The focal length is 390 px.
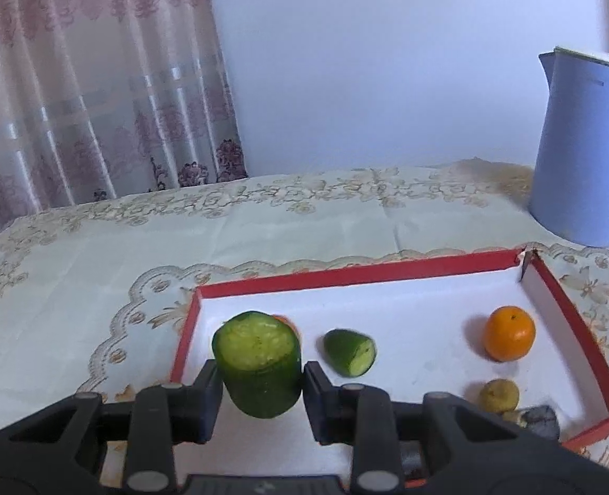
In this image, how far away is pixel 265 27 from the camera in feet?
3.490

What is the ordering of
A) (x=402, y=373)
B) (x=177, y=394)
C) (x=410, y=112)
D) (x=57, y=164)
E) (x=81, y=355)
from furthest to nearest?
(x=410, y=112) > (x=57, y=164) > (x=81, y=355) > (x=402, y=373) > (x=177, y=394)

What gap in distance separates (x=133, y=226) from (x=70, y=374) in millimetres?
270

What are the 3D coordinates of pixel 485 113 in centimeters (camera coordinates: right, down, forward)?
(52.3, -38.6, 99.7)

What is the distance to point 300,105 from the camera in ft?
3.838

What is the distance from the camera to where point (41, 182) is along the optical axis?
76.0 cm

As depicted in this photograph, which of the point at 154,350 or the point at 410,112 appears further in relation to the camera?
the point at 410,112

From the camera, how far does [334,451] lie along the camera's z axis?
229 mm

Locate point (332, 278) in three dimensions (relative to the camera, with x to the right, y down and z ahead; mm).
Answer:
(24, 26, 341)

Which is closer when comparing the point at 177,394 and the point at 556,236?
the point at 177,394

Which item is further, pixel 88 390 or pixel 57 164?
pixel 57 164

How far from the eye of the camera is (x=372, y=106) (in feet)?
3.587

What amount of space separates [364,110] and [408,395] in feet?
3.263

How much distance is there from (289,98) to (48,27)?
2.422 ft

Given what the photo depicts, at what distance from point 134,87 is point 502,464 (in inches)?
44.72

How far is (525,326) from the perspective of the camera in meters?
0.260

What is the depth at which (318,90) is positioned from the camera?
112.3 cm

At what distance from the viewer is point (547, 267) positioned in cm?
30.8

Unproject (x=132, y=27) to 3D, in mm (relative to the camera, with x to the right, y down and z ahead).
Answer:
(-459, -626, 898)

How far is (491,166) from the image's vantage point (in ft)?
1.970

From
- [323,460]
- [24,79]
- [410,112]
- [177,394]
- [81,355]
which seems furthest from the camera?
[410,112]

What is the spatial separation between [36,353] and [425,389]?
0.363 metres

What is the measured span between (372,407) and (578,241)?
0.457 meters
